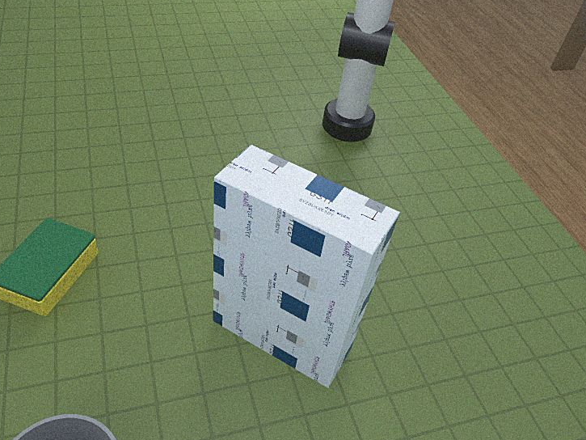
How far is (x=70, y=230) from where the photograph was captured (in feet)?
2.06

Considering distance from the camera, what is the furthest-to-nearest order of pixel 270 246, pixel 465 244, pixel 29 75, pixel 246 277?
pixel 29 75 > pixel 465 244 > pixel 246 277 > pixel 270 246

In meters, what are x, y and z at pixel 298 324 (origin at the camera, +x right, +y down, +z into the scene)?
(0.005, 0.102, 0.518)

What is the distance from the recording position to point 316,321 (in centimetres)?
49.9

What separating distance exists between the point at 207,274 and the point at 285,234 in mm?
231

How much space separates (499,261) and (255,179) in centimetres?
41.7

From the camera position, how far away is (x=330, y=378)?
54.7cm

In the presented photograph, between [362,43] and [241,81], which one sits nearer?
[362,43]

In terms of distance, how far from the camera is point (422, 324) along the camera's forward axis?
63.2 cm

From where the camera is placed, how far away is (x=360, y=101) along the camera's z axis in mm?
831

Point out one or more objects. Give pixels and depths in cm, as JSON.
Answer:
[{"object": "sponge", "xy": [44, 266], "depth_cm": 58.9}, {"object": "box", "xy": [294, 260], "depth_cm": 46.1}]

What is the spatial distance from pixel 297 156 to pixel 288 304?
14.50 inches

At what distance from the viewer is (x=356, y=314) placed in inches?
19.42

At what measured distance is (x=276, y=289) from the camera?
0.50m

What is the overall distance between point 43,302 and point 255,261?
24.9cm

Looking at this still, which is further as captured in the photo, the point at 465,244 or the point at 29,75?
the point at 29,75

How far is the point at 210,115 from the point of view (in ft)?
2.88

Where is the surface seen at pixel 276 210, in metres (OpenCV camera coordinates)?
(-0.013, -0.008, 0.434)
